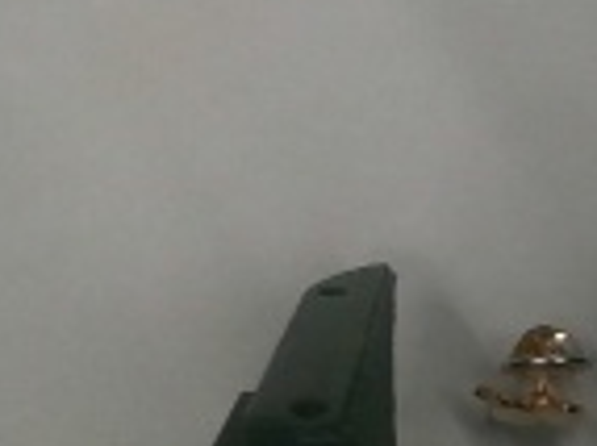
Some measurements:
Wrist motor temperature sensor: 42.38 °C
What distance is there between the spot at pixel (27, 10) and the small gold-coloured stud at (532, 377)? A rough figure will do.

0.08 meters or so.

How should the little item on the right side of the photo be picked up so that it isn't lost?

Pinch it gently and squarely so that it doesn't slip or flick away.

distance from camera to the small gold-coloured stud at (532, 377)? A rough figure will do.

Estimated at 0.10 meters.

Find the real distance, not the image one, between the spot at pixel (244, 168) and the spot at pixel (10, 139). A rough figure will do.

Just about 0.03 meters.

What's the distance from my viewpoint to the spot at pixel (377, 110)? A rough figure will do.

The spot at pixel (377, 110) sits about 0.11 meters away.

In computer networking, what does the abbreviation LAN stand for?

Local area network

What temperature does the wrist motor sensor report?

The wrist motor sensor reports 42.38 °C.

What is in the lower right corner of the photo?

A small, shiny gold-coloured metal piece

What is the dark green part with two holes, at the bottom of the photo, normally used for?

Gripping and holding objects

